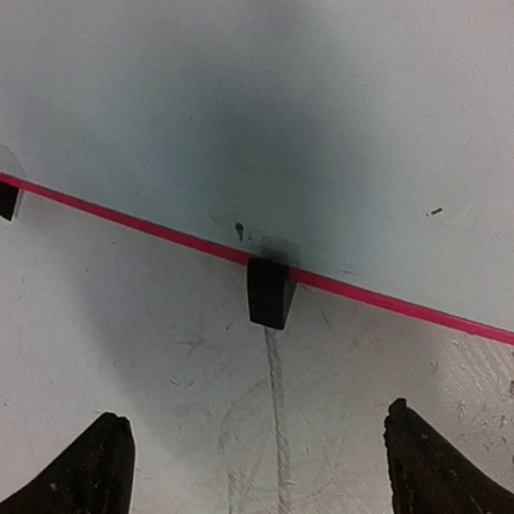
Depth-wise, along the approach, the whiteboard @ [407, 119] lies in front of the fingers by 0.022 metres.
Measured against the claw, the whiteboard lies right.
In the wrist camera image, pointing straight at the whiteboard requires the gripper to move up.
